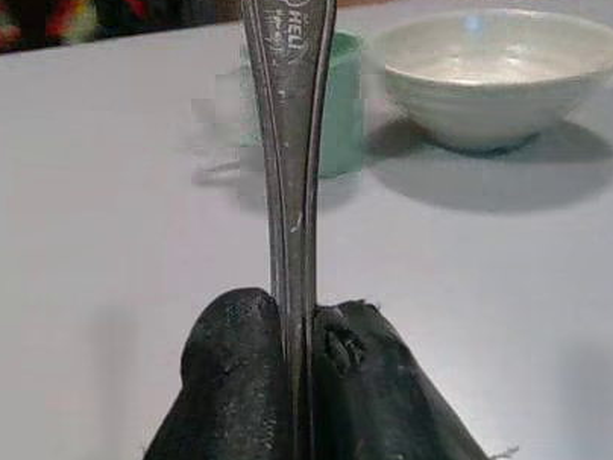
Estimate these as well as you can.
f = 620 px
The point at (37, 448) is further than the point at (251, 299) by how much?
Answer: ~15.1 centimeters
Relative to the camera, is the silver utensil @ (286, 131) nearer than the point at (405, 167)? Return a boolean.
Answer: true
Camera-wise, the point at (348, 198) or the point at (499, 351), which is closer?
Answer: the point at (499, 351)
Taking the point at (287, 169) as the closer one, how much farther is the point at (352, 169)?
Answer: ~32.0 centimeters
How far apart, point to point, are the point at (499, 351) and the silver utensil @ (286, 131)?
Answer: ~20.7 centimeters
